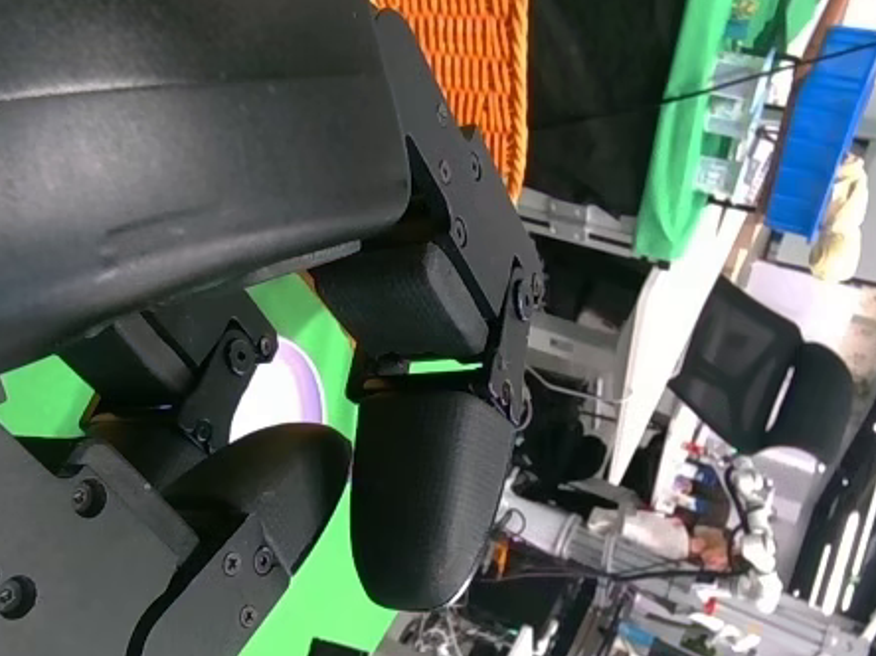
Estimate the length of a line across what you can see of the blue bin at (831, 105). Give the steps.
Actual span: about 7.9 cm
Edges: (792, 113), (852, 135)
Span in pixels = sqrt((852 - 792)^2 + (135 - 113)^2) = 64 px
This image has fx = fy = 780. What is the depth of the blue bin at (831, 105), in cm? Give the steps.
Depth = focal length * actual span / span in pixels = 780 * 7.9 / 64 = 96.3 cm
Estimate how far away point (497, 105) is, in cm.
47.5
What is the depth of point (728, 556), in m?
2.85
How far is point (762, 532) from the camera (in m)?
2.54
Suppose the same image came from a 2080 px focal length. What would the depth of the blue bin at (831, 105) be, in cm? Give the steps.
Depth = focal length * actual span / span in pixels = 2080 * 7.9 / 64 = 256.8 cm
